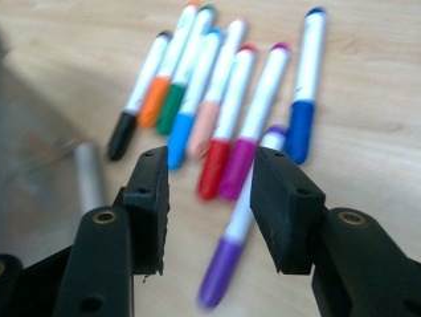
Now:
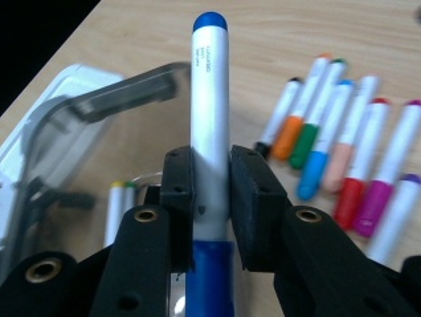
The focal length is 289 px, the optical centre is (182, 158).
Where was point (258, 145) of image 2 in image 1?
[123, 114]
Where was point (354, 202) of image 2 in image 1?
[218, 164]
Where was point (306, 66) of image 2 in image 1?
[176, 18]
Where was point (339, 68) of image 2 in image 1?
[207, 16]
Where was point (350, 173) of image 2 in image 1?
[215, 132]
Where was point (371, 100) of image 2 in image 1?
[238, 48]
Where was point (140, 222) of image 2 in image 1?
on the gripper
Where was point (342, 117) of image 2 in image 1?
[209, 71]
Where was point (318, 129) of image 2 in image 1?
[186, 88]
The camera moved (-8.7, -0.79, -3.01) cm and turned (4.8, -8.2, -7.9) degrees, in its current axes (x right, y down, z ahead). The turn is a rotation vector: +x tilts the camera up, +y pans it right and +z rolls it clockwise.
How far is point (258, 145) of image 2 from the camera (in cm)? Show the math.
Match in image 1: (123, 114)
Lens distortion: small
Without the rotation = (123, 114) rotated by (-4.8, 8.2, 7.9) degrees = (170, 134)
Disparity in x = 170 - 258 = -88 px
Pixels from centre = 170 - 182 = -12 px
Depth = (focal length · move right - pixels from centre · move ahead) / disparity = (289 · (-8.7) - (-12) · (-3.01)) / (-88) = (-2514.3 - 36.12) / (-88) = -2550.42 / (-88) = 29.0 cm
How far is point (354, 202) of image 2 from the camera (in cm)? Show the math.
Match in image 1: (218, 164)
Lens distortion: small
Without the rotation = (218, 164) rotated by (-4.8, 8.2, 7.9) degrees = (258, 197)
Disparity in x = 258 - 354 = -96 px
Pixels from centre = 258 - 182 = 76 px
Depth = (focal length · move right - pixels from centre · move ahead) / disparity = (289 · (-8.7) - 76 · (-3.01)) / (-96) = (-2514.3 - (-228.76)) / (-96) = -2285.54 / (-96) = 23.8 cm
